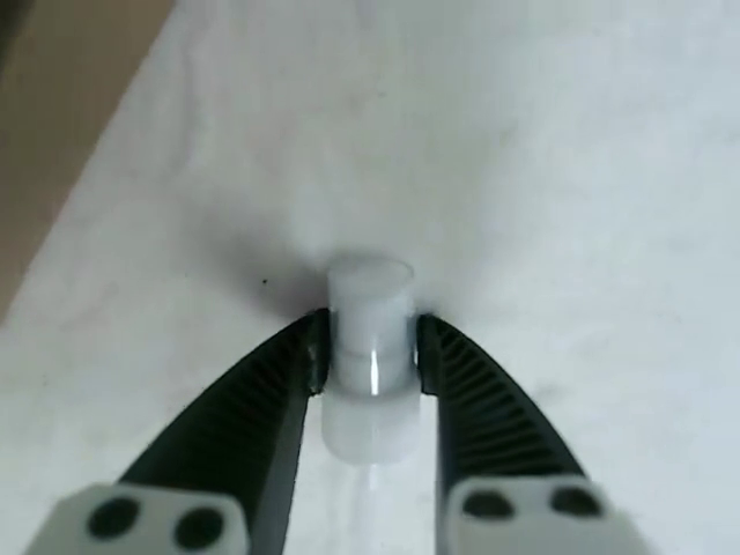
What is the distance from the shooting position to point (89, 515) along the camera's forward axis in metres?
0.075

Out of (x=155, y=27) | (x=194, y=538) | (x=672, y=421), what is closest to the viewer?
(x=194, y=538)

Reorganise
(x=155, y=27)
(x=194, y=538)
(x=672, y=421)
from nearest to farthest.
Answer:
(x=194, y=538) → (x=155, y=27) → (x=672, y=421)

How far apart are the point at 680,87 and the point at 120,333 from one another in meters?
0.157

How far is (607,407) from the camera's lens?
0.160 meters

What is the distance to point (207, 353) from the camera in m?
0.152

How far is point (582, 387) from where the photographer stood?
0.157 metres

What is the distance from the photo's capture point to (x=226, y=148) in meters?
0.126

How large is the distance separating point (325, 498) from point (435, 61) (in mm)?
140

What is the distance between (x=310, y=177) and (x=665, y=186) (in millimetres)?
87

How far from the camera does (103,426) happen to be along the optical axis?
6.52 inches

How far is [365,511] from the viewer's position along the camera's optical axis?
17.9cm

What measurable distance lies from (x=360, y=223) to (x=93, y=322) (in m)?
0.082

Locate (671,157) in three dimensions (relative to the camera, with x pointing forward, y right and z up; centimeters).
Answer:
(12.5, 7.0, 2.9)

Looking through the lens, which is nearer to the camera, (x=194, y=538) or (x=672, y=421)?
(x=194, y=538)

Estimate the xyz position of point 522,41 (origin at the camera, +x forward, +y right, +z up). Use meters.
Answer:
(0.115, 0.031, 0.052)

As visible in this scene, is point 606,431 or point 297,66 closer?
point 297,66

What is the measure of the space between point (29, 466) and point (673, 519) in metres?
0.222

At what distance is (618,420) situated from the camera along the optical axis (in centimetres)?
16.2

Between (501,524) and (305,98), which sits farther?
(305,98)

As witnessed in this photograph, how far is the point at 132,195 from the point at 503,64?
0.095m

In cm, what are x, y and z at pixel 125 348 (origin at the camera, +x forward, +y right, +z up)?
(15.2, -7.4, -2.1)

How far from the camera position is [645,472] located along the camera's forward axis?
17.2 centimetres
